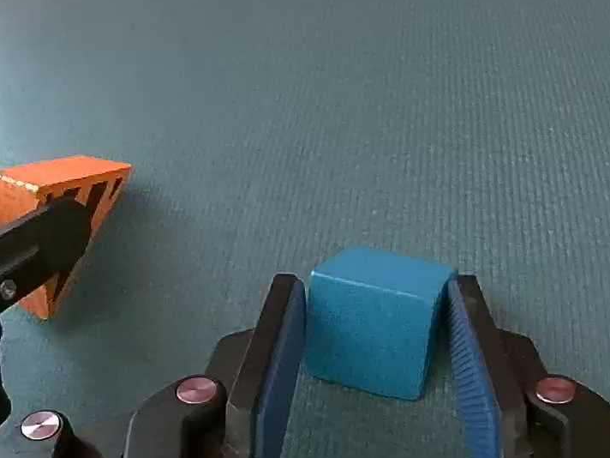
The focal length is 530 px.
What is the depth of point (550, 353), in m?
0.117
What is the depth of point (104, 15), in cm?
26.3
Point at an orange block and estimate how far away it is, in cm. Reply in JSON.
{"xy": [86, 179], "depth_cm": 14.7}
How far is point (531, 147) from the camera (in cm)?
16.0
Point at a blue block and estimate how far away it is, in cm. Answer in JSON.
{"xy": [371, 304], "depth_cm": 11.5}
